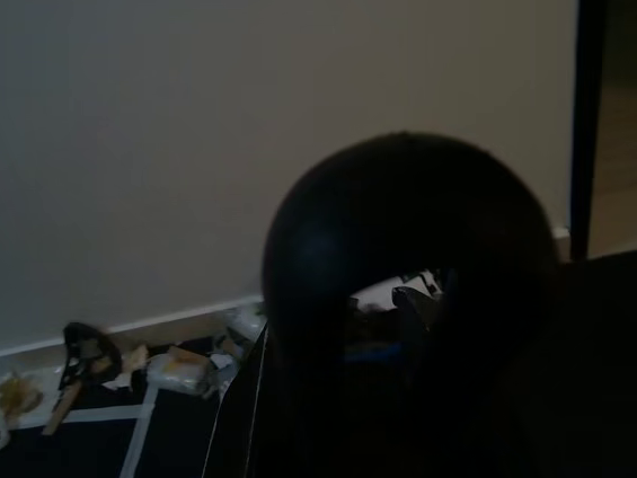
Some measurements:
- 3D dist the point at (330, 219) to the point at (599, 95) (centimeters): 72
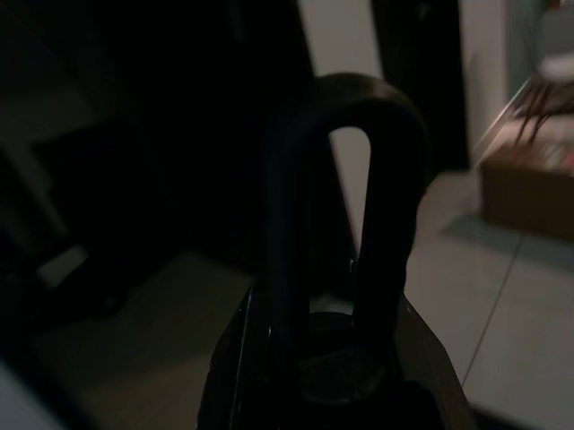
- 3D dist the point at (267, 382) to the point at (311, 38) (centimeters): 88
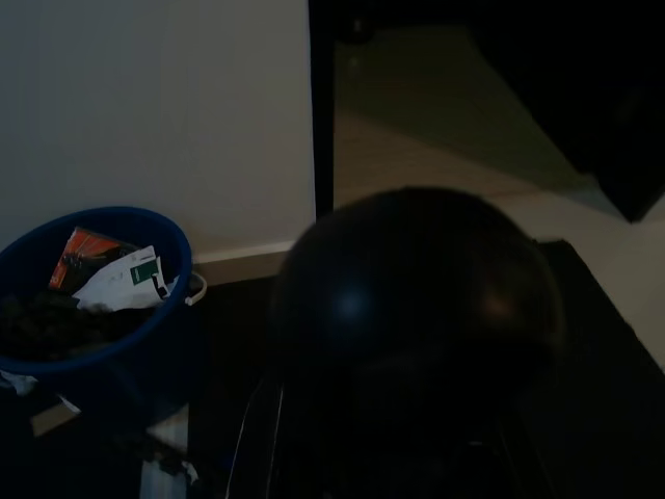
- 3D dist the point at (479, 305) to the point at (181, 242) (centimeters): 59
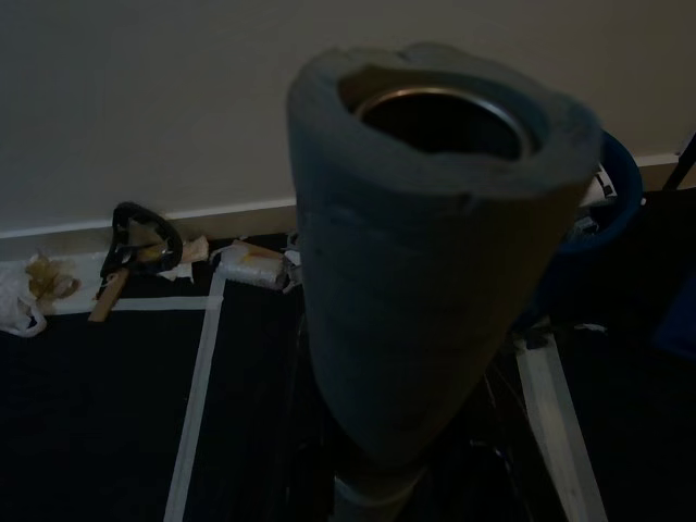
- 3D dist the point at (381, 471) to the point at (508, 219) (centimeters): 5
